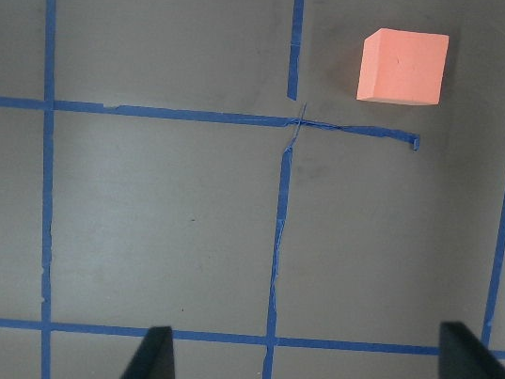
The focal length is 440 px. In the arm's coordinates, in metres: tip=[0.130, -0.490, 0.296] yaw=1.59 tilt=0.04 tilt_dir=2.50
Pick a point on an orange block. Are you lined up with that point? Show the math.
Orange block: pixel (403, 62)
Where the gripper would land: (277, 212)
Gap right in the image ≈ 0.111 m
Gap up in the image ≈ 0.139 m
Image right, in the arm's axes = (cos(yaw), sin(yaw)) = (cos(1.59), sin(1.59)) = (-0.019, 1.000)
Image up, in the arm's axes = (-sin(yaw), cos(yaw)) = (-1.000, -0.019)
Move = gap right × image right + gap up × image up = 0.111 × (-0.019, 1.000) + 0.139 × (-1.000, -0.019) = (-0.141, 0.108) m
New position = tip + move = (0.130, -0.490) + (-0.141, 0.108) = (-0.011, -0.382) m
Distance to move = √((-0.141)² + 0.108²) = 0.178 m
Lined up (within 0.02 m)? 0.178 ≥ 0.02, so no
